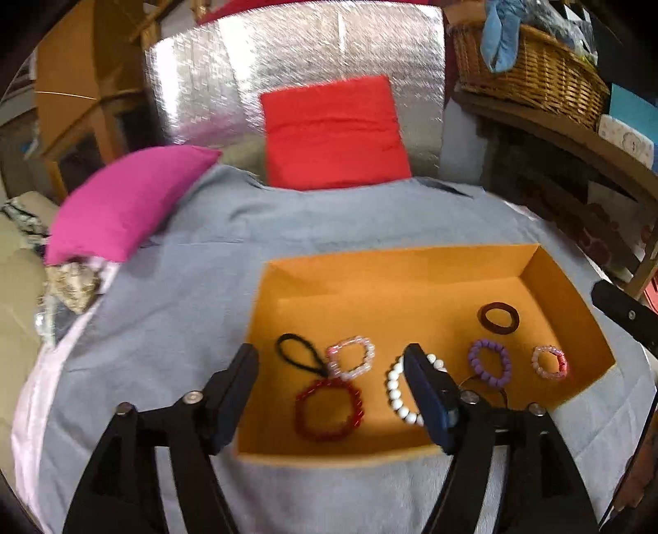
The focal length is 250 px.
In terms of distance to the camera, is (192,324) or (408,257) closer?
(408,257)

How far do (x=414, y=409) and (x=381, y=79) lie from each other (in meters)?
0.862

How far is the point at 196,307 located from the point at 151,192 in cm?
23.3

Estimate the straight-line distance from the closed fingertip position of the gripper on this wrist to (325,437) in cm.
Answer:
10.9

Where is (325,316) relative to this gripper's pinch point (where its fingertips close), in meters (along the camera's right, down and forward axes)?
(-0.004, 0.004, 0.155)

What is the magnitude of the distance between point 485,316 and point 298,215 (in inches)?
13.96

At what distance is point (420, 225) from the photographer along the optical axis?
0.404 meters

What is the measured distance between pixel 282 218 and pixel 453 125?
2.530 feet

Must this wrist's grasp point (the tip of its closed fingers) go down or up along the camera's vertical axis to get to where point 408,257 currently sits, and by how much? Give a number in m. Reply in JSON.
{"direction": "up", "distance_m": 0.062}

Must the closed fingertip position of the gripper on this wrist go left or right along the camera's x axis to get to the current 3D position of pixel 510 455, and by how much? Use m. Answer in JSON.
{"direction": "right", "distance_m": 0.059}

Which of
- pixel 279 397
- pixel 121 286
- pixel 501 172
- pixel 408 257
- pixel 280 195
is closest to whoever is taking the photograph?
pixel 279 397

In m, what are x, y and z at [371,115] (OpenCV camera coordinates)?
(0.122, -0.480, 0.605)

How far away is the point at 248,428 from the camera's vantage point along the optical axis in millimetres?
163

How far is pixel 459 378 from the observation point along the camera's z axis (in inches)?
8.14

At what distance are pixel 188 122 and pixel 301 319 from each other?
827 mm

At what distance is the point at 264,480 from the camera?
0.163 m

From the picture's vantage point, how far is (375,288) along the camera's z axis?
11.85 inches

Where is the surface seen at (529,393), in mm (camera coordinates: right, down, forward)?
(205, 114, 178)

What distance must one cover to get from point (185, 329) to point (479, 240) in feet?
1.525

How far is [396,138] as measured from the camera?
62.3 centimetres

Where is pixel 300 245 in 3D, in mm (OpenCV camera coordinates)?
(-45, -59, 398)

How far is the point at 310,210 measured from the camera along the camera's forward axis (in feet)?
1.553

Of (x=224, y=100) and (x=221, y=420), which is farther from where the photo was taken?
(x=224, y=100)

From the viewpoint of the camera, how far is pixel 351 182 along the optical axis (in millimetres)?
613

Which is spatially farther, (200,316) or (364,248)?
(364,248)

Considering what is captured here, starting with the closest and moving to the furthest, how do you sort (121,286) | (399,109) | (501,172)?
(121,286)
(399,109)
(501,172)

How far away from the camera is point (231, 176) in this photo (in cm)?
48.6
